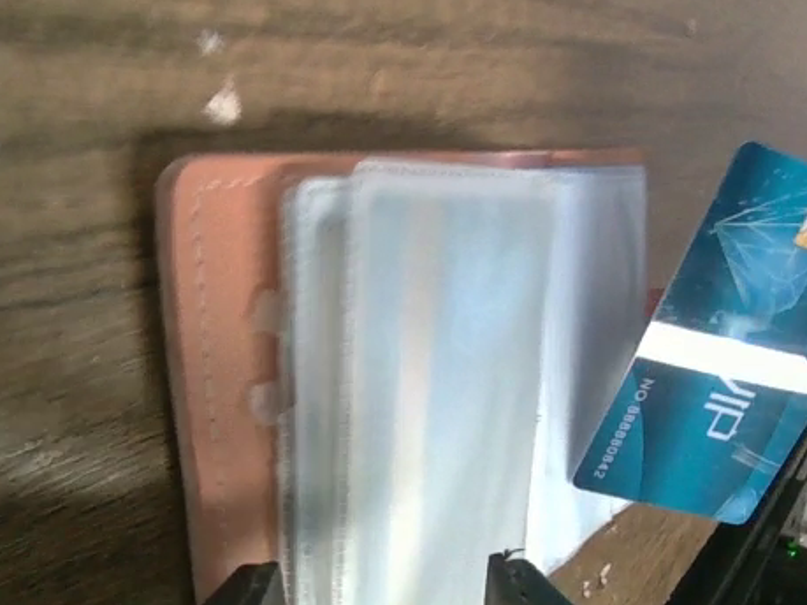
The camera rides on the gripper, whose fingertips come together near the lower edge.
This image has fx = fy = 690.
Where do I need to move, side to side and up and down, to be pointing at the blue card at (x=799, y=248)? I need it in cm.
About 9.0cm to the right and 2.9cm up.
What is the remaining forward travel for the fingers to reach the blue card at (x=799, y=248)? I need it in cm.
Approximately 7.3cm.
